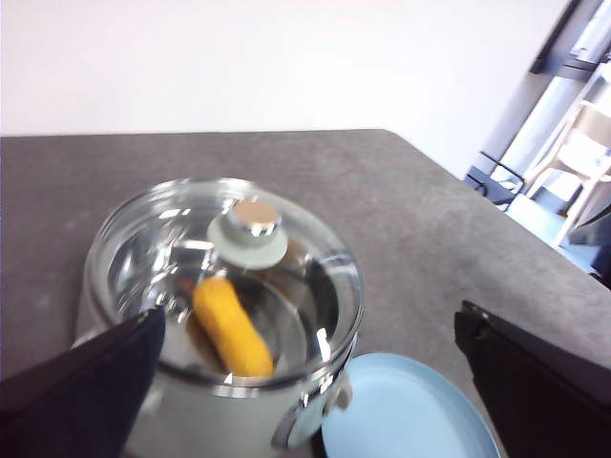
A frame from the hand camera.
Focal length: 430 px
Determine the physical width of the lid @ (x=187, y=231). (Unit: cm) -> Approx. 23.9 centimetres
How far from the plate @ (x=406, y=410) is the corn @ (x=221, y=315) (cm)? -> Approx. 23.4 centimetres
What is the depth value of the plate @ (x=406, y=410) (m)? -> Approx. 0.483 metres
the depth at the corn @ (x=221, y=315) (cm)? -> Approx. 41.9 centimetres
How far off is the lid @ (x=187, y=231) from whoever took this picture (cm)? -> Approx. 43.8 centimetres
